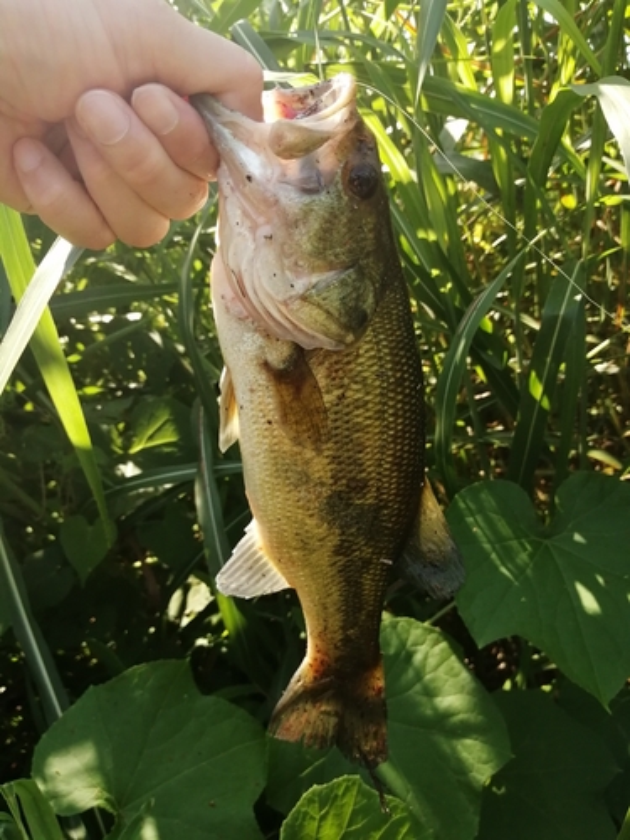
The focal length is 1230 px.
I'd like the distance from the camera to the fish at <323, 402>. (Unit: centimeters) 47.0 cm.
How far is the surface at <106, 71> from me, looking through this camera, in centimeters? 46.3 cm.
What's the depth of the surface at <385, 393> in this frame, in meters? 0.473 m.
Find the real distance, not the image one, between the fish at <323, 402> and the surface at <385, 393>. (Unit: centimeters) 2.4 cm.
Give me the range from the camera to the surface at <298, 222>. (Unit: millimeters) 466 mm.
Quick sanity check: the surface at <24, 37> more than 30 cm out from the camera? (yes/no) Yes.
